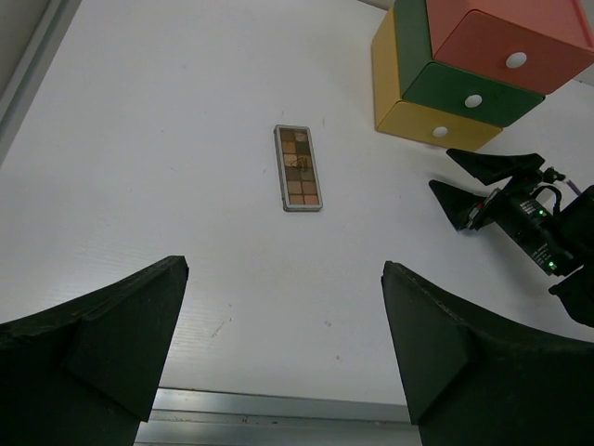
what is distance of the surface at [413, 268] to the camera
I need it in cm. Somewhere near 50.1 cm.
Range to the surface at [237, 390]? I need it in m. It's about 0.382 m away.
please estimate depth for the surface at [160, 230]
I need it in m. It's 0.420 m away.
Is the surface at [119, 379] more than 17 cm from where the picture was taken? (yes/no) No.
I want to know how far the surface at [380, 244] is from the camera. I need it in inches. Its depth is about 19.7 in.
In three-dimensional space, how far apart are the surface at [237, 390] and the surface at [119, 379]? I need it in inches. About 12.4 in apart.
